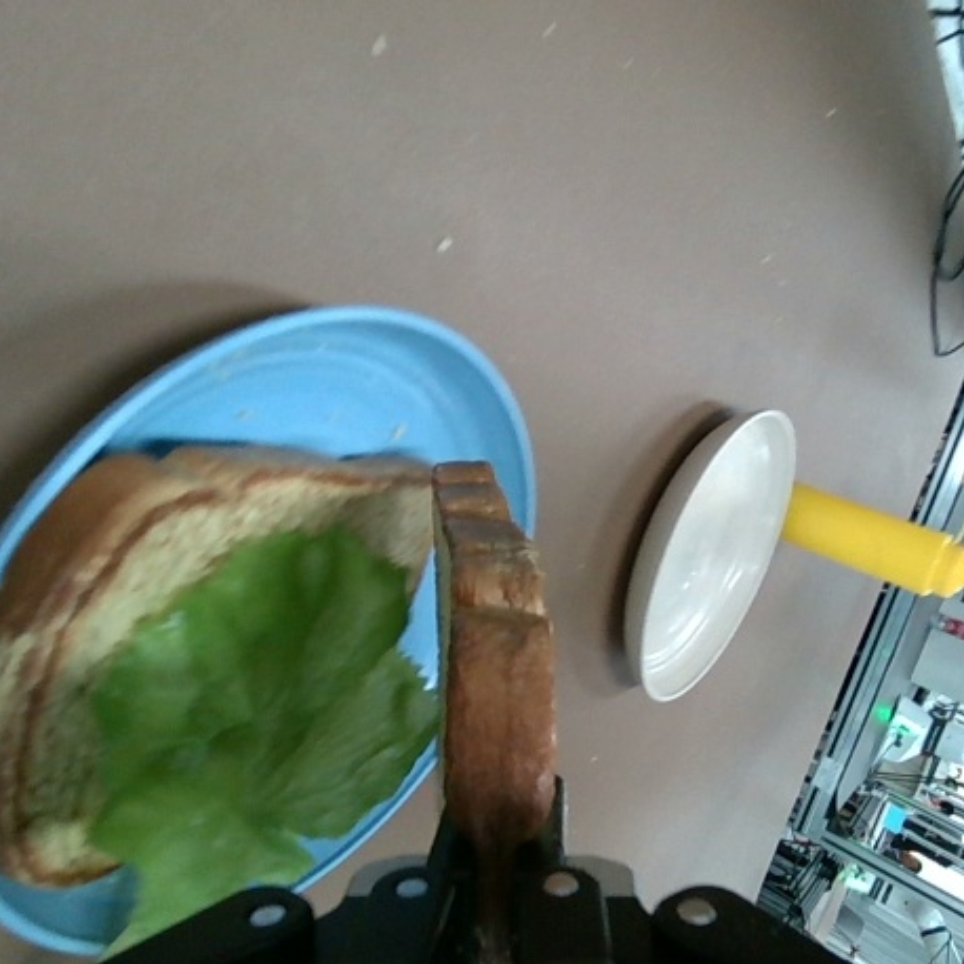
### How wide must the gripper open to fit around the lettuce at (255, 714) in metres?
0.086 m

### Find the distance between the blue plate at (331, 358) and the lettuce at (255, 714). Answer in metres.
0.100 m

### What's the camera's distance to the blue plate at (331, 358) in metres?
0.233 m

